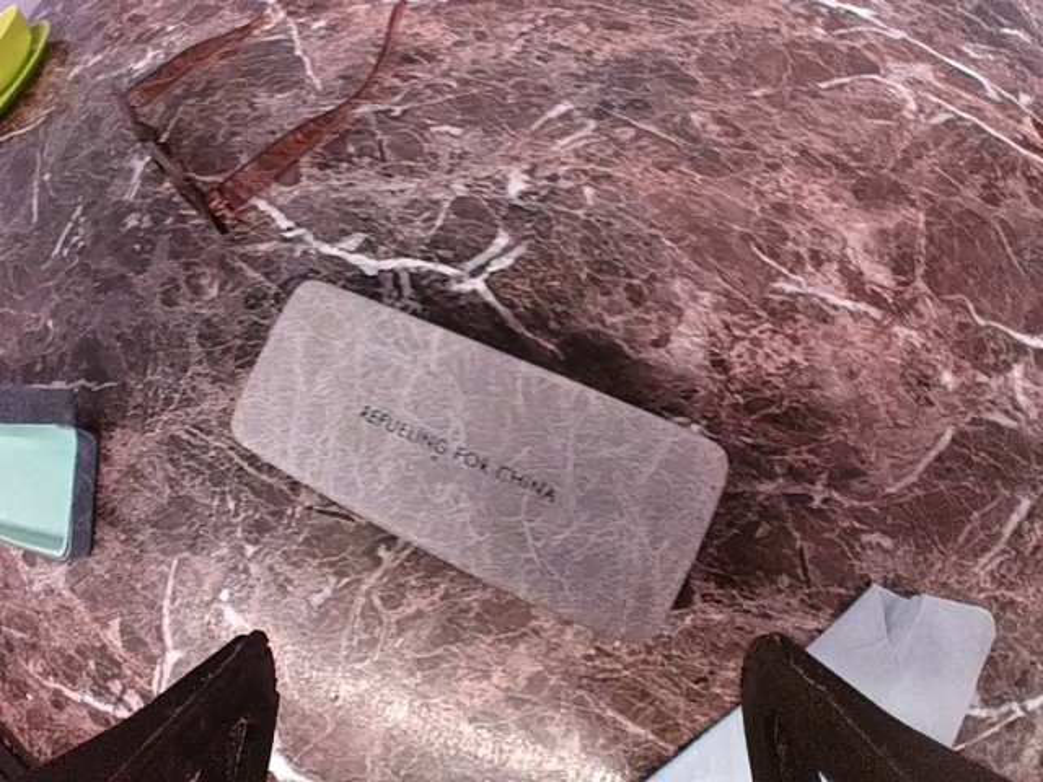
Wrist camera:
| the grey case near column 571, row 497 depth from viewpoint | 15.9 centimetres. |
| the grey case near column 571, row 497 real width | 6.4 centimetres. |
